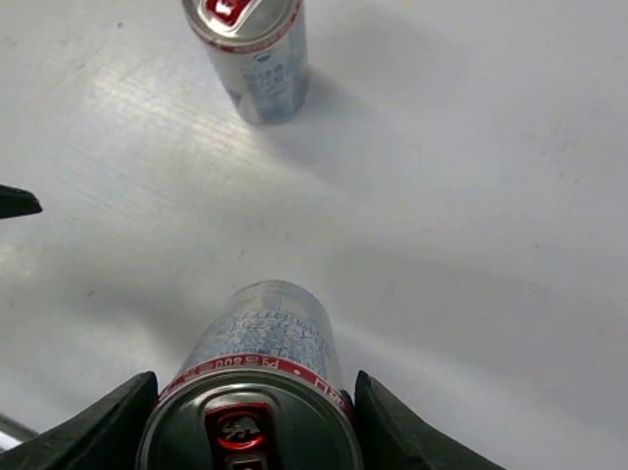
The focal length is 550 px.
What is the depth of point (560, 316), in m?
0.358
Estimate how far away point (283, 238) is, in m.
0.367
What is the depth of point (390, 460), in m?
0.099
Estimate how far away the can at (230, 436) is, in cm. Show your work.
Actual size ≈ 4.9 cm
Edges: (137, 456), (350, 412)
Apparent size = sqrt((350 - 137)^2 + (456 - 412)^2) = 217 px
Depth = focal length * actual size / apparent size = 550 * 4.9 / 217 = 12.4 cm
